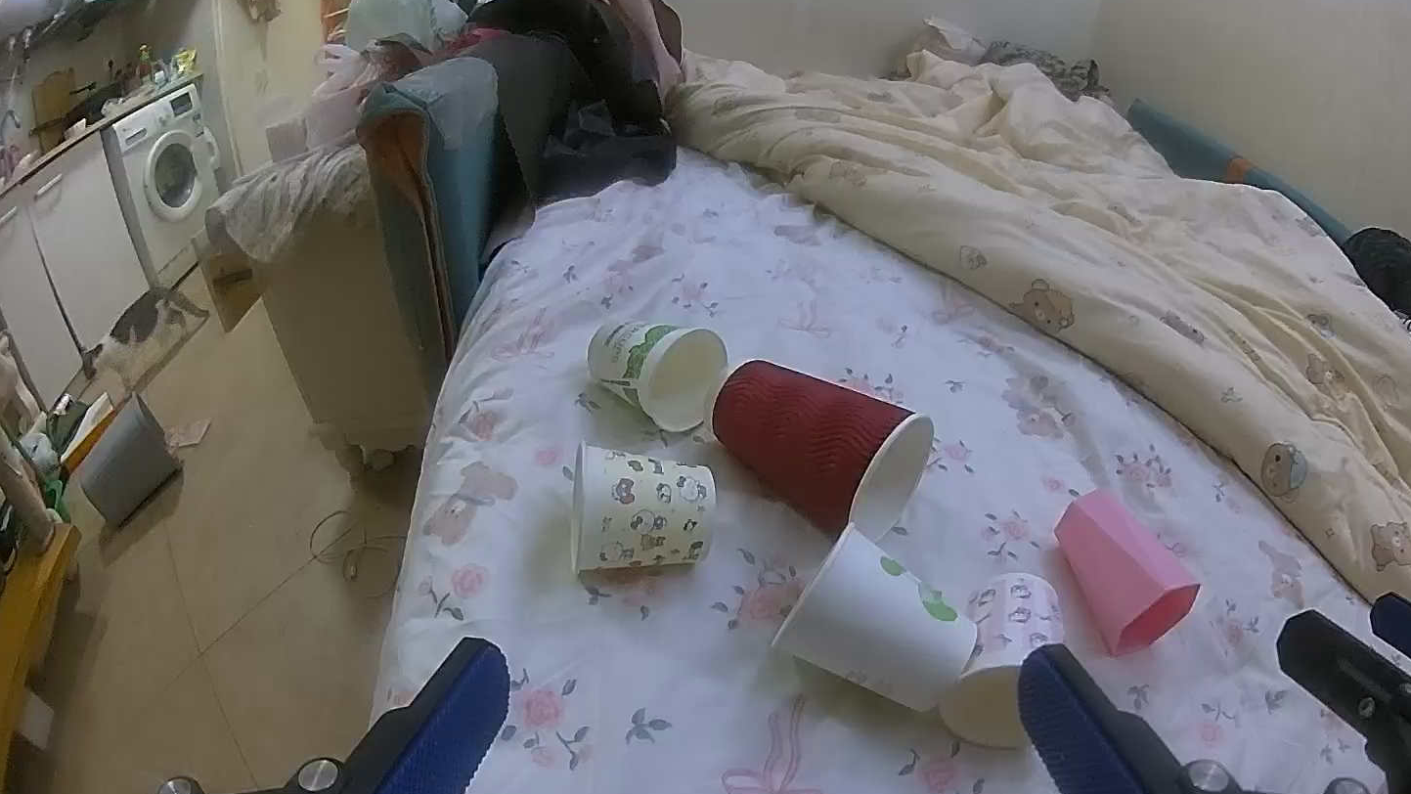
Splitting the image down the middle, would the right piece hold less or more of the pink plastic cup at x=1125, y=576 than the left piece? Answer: More
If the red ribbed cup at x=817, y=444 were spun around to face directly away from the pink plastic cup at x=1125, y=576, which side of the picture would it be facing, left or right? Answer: Left
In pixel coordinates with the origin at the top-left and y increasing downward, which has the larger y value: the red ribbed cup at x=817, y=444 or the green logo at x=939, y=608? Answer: The green logo
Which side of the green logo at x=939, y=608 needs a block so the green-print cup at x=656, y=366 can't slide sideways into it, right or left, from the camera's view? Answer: Left
